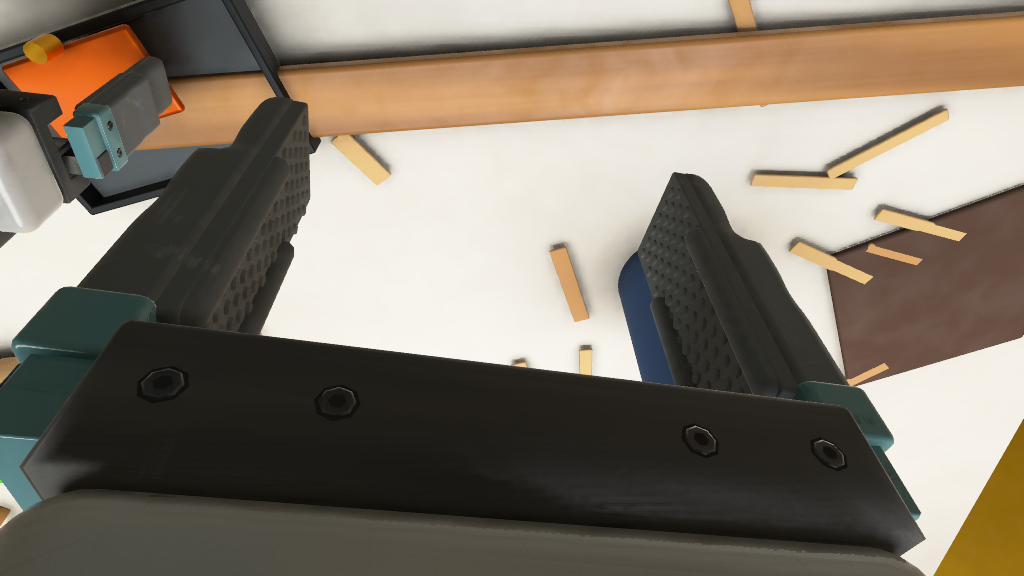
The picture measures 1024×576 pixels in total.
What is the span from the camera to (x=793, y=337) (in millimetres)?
103

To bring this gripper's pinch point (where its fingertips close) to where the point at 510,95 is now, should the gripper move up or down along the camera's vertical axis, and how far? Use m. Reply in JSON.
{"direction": "up", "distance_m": 0.108}

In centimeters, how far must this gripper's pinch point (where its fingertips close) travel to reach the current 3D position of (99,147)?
23.8

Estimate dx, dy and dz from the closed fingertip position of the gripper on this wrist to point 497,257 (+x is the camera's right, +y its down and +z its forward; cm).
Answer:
(-0.8, 0.0, 36.4)

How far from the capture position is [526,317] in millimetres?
567

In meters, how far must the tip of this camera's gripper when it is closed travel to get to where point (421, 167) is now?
0.32

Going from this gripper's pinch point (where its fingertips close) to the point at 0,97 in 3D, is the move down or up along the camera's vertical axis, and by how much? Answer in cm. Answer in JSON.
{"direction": "up", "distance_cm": 5.8}

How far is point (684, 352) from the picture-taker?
0.13m

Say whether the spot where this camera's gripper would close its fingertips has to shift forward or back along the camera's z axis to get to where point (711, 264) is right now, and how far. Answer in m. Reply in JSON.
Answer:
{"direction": "back", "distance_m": 0.032}

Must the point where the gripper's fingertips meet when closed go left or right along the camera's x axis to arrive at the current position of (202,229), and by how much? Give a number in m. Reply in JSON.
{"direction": "left", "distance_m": 0.045}

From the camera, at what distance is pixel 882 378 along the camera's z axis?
63.7 centimetres

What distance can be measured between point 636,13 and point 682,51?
0.04 metres

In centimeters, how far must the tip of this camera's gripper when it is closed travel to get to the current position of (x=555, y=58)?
26.1

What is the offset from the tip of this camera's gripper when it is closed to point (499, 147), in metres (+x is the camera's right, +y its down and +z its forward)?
(-0.004, -0.084, 0.291)

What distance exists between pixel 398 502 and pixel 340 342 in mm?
557

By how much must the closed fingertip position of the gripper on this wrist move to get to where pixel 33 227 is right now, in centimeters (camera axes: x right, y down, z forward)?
(-21.4, 0.0, 10.3)

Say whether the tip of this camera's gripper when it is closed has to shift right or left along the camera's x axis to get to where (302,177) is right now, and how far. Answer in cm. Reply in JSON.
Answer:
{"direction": "left", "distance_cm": 4.7}

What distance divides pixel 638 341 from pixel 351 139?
28.3 cm

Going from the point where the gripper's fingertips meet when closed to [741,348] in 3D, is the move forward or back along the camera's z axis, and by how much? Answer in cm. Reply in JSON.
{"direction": "back", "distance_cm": 4.9}

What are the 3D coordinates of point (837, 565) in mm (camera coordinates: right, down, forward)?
(34, 29, 58)
